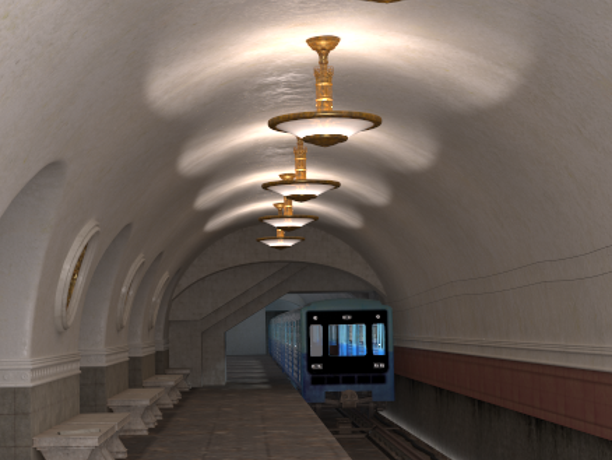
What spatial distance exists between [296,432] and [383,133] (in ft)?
15.0

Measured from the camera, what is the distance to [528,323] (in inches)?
618

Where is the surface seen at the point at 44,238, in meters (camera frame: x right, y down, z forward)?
(-2.36, 0.08, 11.13)

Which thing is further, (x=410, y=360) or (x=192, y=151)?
(x=410, y=360)

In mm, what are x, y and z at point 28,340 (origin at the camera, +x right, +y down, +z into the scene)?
(-2554, 1017, 11336)

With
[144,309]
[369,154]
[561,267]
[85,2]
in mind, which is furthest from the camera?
[144,309]

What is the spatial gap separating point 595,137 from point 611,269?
1900 mm

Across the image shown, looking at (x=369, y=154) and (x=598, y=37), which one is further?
(x=369, y=154)

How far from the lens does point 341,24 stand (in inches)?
413

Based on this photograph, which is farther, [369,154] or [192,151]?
[369,154]

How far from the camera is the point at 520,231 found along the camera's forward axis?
14651mm

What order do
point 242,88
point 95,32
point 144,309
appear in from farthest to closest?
point 144,309 → point 242,88 → point 95,32

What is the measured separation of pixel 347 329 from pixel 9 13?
75.0ft

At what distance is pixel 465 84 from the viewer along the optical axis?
38.0 ft

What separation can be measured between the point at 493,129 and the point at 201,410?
447 inches

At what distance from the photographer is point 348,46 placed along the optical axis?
11.3m

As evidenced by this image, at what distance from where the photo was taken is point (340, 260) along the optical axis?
98.9 ft

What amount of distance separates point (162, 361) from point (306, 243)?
14.7 feet

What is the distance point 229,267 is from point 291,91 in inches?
677

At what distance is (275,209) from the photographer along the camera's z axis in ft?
87.3

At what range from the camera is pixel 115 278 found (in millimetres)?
17204

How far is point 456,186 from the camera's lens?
16.0 metres

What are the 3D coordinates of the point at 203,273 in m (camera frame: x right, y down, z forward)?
(-2.49, 1.05, 29.96)
